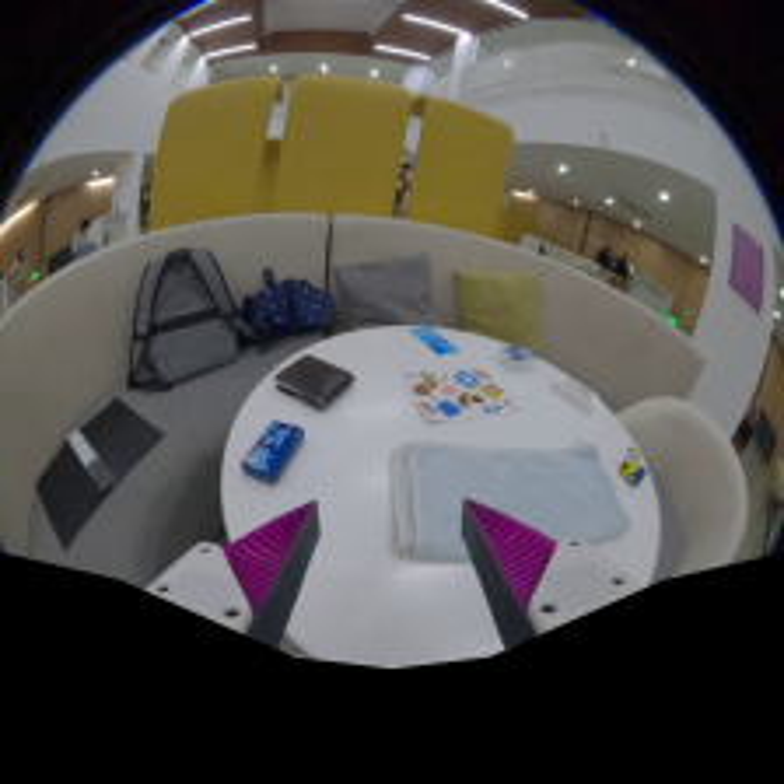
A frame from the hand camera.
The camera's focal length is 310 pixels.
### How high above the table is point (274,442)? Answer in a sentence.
Its height is 2.2 centimetres.

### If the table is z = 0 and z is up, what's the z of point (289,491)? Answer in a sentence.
It's 0.0 centimetres up.

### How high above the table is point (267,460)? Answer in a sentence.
It's 2.2 centimetres up.

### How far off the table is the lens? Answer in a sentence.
The camera is at 33.1 centimetres.

